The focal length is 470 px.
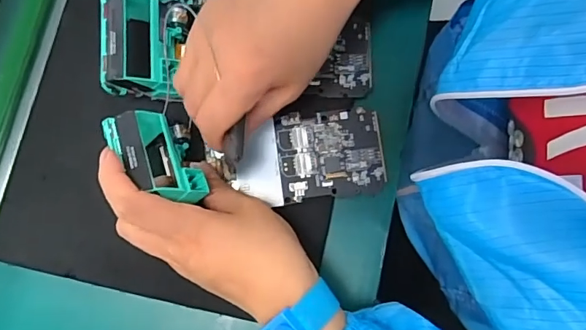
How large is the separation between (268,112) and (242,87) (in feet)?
0.143

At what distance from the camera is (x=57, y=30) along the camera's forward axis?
1.234 feet

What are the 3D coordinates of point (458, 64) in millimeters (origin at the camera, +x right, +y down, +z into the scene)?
(100, -61, 282)

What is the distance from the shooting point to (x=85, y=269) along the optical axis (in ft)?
1.131

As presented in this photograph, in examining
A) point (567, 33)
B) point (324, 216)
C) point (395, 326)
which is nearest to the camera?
point (567, 33)

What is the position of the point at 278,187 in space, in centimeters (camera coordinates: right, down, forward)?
(-1.1, 1.7, 34.7)

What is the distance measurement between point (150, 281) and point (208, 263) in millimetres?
92

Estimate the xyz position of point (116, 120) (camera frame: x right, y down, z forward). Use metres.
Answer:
(-0.114, -0.029, 0.300)

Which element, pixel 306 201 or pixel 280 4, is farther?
pixel 306 201

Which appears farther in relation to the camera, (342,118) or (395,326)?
(342,118)

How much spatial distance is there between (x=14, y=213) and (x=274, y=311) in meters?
0.220

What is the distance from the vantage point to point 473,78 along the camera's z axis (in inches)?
10.70

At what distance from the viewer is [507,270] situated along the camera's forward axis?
0.248 metres

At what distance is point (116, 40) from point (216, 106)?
3.72 inches

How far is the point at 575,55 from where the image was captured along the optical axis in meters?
0.233

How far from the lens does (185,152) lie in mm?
332

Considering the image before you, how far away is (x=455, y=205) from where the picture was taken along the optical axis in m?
0.260

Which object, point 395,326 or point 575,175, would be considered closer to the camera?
point 575,175

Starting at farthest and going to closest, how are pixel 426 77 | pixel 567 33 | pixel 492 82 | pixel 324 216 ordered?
pixel 426 77, pixel 324 216, pixel 492 82, pixel 567 33

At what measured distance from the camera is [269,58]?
0.269 meters

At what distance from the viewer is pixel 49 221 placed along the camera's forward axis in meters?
0.353

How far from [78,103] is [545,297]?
13.68 inches

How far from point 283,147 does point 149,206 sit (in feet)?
0.383
